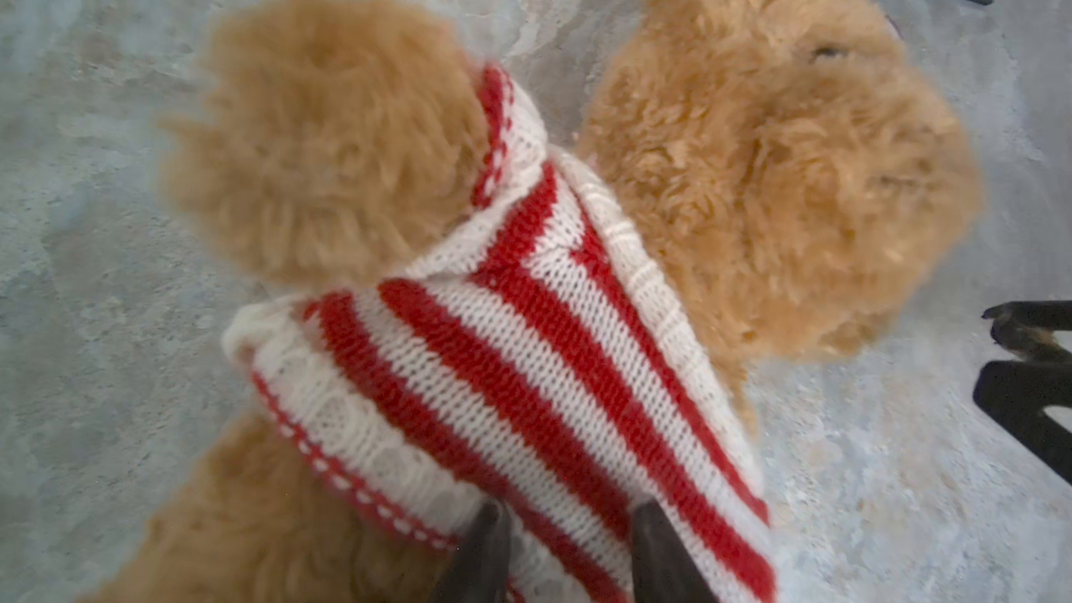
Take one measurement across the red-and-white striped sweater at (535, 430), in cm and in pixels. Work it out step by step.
Actual span ≈ 7.1 cm
Opposite edges: (416, 538), (679, 303)
Apparent span = √((679 - 416)² + (538 - 303)²) = 353 px
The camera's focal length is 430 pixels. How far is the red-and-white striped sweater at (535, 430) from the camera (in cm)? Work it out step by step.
Depth = focal length · actual span / apparent span = 430 · 7.1 / 353 = 8.6 cm
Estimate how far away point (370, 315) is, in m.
0.085
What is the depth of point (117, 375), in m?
0.147
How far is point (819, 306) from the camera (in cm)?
12.2
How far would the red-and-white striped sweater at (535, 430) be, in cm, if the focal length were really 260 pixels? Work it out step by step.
Depth = focal length · actual span / apparent span = 260 · 7.1 / 353 = 5.2 cm
